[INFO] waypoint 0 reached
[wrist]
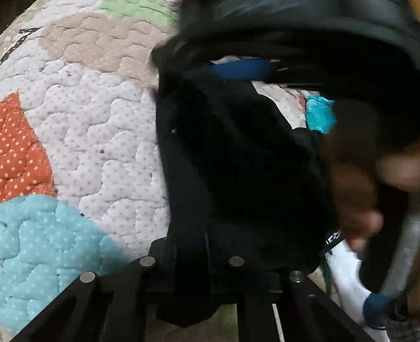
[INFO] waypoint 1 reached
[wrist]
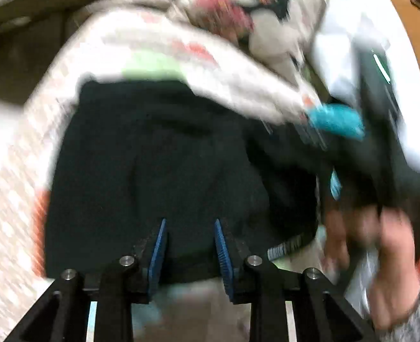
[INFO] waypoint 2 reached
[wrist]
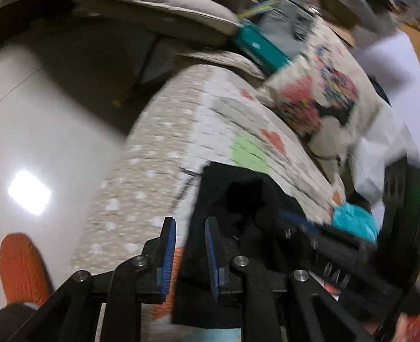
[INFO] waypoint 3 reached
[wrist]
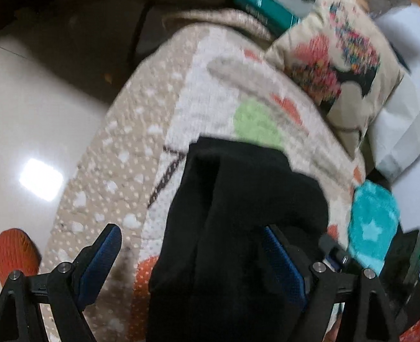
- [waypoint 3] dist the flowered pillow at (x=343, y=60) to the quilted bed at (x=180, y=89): 37 centimeters.
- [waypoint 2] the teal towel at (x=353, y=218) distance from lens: 45 centimeters.
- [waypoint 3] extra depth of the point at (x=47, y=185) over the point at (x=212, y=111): 13 centimeters.
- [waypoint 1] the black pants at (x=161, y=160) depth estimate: 15 centimeters.
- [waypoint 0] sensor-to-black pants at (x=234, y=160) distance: 15 centimeters.
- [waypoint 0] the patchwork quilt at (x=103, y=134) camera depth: 11 centimeters.
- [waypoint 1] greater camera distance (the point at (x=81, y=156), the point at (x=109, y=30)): The point at (x=109, y=30).
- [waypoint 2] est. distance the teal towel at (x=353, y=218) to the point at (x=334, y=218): 7 centimeters.
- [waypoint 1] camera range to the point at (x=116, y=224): 12 centimeters.
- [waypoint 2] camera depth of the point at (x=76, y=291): 5 centimeters.
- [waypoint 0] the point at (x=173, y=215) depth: 12 centimeters.
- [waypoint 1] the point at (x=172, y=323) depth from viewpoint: 12 centimeters.
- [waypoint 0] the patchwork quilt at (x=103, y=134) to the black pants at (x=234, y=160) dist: 10 centimeters.
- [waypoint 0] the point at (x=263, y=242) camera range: 14 centimeters.
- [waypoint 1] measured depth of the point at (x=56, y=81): 17 centimeters.
